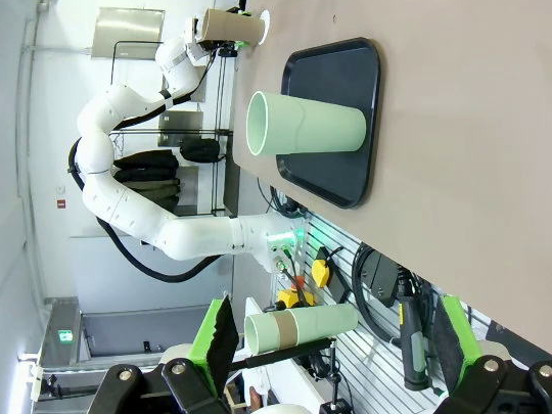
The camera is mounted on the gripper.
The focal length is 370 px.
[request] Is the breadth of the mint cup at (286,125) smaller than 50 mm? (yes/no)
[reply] No.
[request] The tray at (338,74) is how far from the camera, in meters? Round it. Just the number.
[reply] 0.59
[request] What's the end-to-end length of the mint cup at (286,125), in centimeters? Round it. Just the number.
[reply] 17
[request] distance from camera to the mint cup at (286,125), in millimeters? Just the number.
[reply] 458
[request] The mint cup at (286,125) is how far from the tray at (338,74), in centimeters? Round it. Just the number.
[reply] 19
